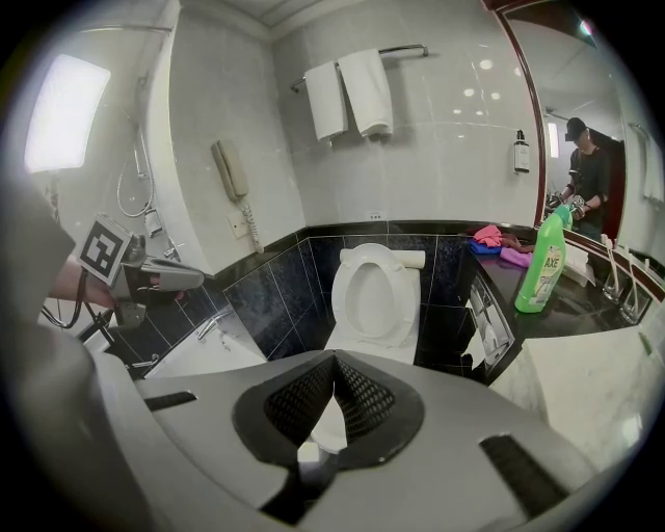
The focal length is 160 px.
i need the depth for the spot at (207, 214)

Its depth is about 0.414 m.

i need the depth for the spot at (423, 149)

Its depth is about 0.485 m.

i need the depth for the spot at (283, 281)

Its depth is about 0.763 m.

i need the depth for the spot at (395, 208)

Its depth is about 0.653 m.

